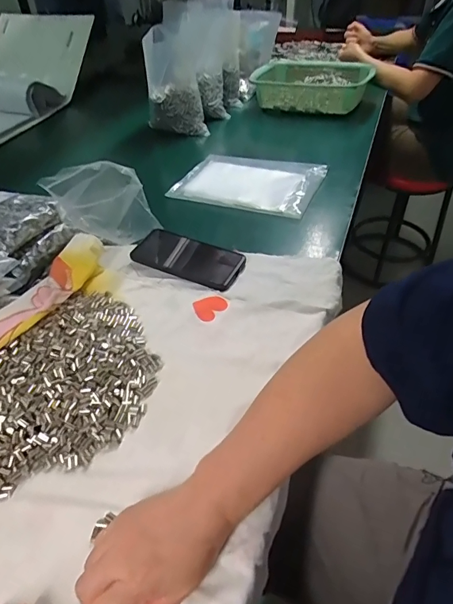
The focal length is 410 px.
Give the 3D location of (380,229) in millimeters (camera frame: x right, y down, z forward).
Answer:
(674, -319, 1792)

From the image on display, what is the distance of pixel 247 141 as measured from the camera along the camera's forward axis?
3.707 feet

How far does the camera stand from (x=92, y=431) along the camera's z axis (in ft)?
1.362

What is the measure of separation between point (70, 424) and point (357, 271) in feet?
5.000

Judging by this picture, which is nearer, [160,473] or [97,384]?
[160,473]

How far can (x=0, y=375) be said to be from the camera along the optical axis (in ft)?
1.460

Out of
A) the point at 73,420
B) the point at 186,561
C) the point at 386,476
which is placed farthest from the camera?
the point at 386,476

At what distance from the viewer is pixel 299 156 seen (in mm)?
1100

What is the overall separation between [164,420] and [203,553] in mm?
150

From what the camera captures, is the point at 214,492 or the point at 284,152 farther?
the point at 284,152

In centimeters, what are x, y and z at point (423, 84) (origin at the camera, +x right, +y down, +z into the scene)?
(51.8, -57.3, 107.7)

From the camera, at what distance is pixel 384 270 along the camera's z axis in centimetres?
167.3

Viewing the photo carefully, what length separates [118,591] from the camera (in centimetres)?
27.7

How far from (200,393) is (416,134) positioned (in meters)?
1.218

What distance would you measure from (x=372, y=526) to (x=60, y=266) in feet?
1.681

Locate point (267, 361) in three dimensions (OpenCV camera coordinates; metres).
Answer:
(0.047, 0.067, 0.464)

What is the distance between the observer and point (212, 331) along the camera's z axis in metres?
0.507

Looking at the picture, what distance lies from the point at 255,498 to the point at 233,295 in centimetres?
28.0

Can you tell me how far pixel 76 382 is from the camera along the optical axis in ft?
1.463

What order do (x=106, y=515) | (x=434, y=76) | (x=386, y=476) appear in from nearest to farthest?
(x=106, y=515), (x=386, y=476), (x=434, y=76)

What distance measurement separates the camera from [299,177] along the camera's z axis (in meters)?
0.780

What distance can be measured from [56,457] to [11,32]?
145.0cm

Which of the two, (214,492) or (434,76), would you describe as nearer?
(214,492)
